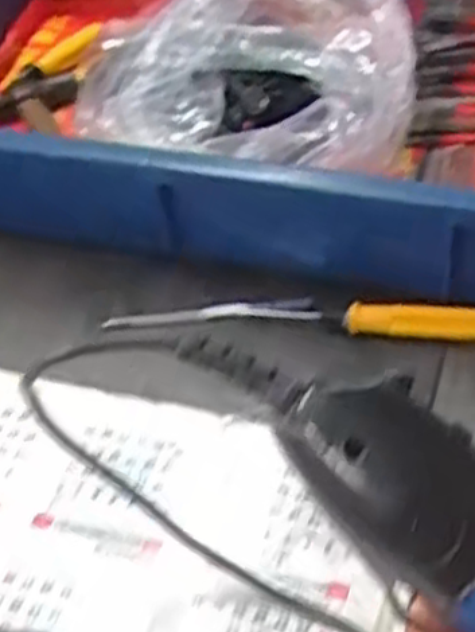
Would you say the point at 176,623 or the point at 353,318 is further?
the point at 353,318

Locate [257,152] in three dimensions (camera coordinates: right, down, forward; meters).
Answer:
(0.011, -0.088, 0.520)

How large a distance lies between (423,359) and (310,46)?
0.767 ft

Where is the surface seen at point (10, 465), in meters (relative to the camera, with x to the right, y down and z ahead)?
(-0.106, 0.070, 0.439)

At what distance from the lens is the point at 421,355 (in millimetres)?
457

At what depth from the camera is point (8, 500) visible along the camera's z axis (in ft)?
1.396

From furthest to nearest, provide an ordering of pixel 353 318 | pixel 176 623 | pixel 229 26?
pixel 229 26, pixel 353 318, pixel 176 623

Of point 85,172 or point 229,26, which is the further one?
point 229,26

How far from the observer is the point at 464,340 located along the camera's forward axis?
1.499 ft

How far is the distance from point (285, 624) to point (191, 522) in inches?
2.46

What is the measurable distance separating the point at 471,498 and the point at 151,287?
1.014 feet

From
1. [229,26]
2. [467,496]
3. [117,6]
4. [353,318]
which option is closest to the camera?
[467,496]

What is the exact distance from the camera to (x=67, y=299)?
0.519m

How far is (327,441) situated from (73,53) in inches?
19.29

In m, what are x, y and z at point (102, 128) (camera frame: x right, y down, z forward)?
(-0.074, -0.103, 0.534)

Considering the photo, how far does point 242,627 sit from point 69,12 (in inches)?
20.62

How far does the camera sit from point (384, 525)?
246mm

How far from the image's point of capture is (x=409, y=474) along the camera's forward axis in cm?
24.3

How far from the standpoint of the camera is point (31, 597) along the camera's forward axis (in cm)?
38.9

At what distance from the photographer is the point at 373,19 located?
0.562 meters

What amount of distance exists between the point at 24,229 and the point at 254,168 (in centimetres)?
16.0

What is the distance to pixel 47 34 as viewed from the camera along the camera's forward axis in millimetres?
722

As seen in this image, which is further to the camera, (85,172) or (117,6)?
(117,6)
